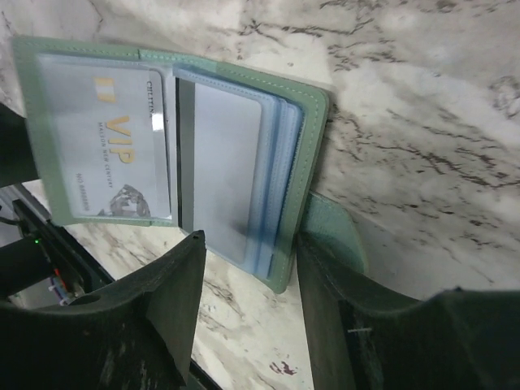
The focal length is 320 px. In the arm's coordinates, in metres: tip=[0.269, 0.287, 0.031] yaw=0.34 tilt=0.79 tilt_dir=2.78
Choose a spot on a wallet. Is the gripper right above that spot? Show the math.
Wallet: pixel (147, 137)
Where the gripper would land: (257, 234)
Offset right in the image ≈ -0.064 m
Offset up in the image ≈ 0.041 m
Image right, in the arm's axes = (cos(yaw), sin(yaw)) = (cos(0.34), sin(0.34)) = (0.943, 0.333)
Image up, in the arm's axes = (-sin(yaw), cos(yaw)) = (-0.333, 0.943)
Move = offset right · image right + offset up · image up = -0.064 · (0.943, 0.333) + 0.041 · (-0.333, 0.943) = (-0.074, 0.017) m
New position = tip + move = (0.269, 0.287) + (-0.074, 0.017) = (0.195, 0.304) m
Length of the move = √((-0.074)² + 0.017²) = 0.076 m
Lined up (within 0.02 m)? 0.076 ≥ 0.02, so no
